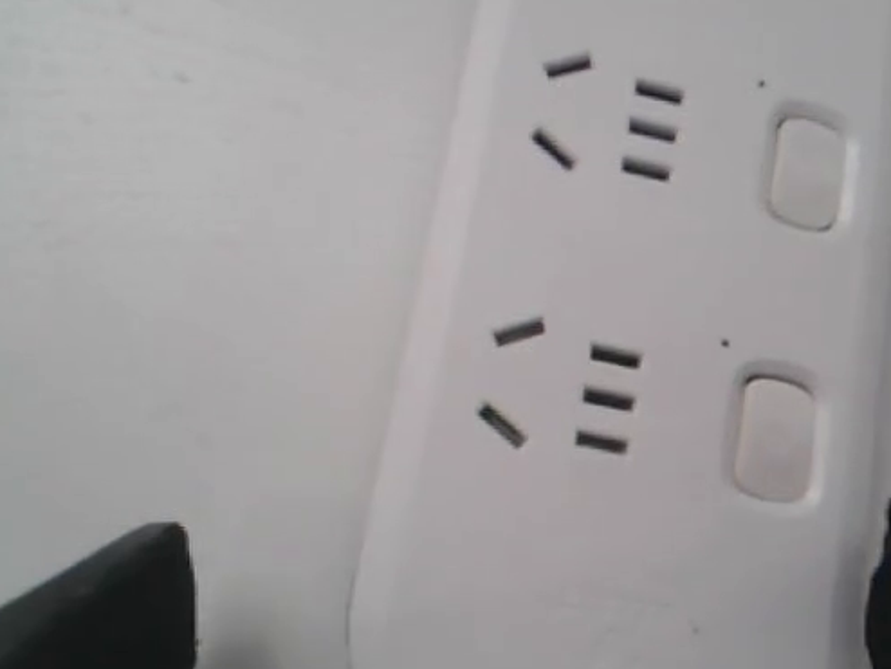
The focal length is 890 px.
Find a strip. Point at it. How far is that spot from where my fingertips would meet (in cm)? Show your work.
Where the fingertips would meet: at (541, 618), depth ≈ 12.0 cm
Strip: at (641, 457), depth ≈ 12.7 cm
Forward = object depth − fingertip depth = 12.7 − 12.0 = 0.7 cm
Right of the fingertips ≈ 1.4 cm
Down from the fingertips ≈ -2.1 cm
Total distance = √(forward² + right² + down²) = √(0.7² + 1.4² + (-2.1)²) = 2.6 cm
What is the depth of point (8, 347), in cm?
14.4
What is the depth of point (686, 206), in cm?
13.6
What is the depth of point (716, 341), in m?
0.133
